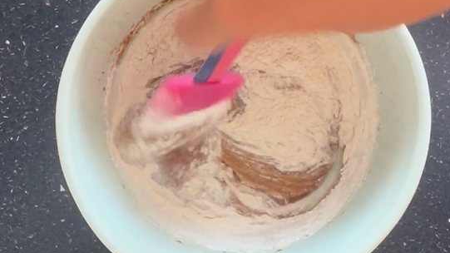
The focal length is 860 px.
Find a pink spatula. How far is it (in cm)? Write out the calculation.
Position in the image: (198, 86)
Endpoints: (145, 116), (245, 42)
Size in pixels = sqrt((245 - 145)**2 + (116 - 42)**2) = 124 px
Actual size ~ 7.5 cm
Depth = focal length * actual size / size in pixels = 860 * 7.5 / 124 = 52.0 cm
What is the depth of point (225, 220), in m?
0.53
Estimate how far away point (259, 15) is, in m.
0.34
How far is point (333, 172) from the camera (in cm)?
53.3
